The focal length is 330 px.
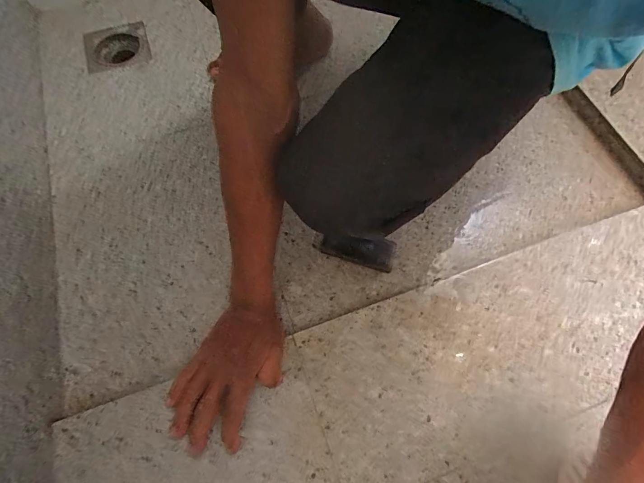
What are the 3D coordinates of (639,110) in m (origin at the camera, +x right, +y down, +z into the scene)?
(0.540, -0.223, 0.556)

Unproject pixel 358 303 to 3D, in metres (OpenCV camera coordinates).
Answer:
(0.051, 0.087, 0.460)

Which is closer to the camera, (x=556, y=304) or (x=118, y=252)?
(x=556, y=304)

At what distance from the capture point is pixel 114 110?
593 millimetres

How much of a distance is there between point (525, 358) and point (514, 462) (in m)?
0.117

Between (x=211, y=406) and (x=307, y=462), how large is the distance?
0.411 ft

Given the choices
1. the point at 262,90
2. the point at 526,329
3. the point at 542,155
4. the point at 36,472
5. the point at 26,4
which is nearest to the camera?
the point at 262,90

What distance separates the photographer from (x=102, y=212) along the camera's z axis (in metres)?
0.510

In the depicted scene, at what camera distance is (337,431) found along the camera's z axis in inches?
14.92

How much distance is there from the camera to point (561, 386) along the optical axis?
39.8 centimetres

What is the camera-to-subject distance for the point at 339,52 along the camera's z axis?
0.640m

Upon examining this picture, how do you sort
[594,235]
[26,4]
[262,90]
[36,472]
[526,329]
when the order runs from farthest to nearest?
[26,4] → [594,235] → [526,329] → [36,472] → [262,90]

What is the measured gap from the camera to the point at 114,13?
26.85 inches

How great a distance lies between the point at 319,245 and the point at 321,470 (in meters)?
0.280

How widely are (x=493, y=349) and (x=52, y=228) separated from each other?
63.9cm

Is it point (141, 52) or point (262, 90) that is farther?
point (141, 52)

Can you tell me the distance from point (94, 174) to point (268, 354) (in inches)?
16.72

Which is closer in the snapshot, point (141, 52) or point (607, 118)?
point (607, 118)

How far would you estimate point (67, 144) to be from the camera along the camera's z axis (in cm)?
55.7

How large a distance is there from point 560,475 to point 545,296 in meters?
0.204

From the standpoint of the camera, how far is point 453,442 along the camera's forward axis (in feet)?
1.235

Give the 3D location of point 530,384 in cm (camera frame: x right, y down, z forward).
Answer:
(25.4, 17.5, 39.8)

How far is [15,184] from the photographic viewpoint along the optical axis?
1.490 feet
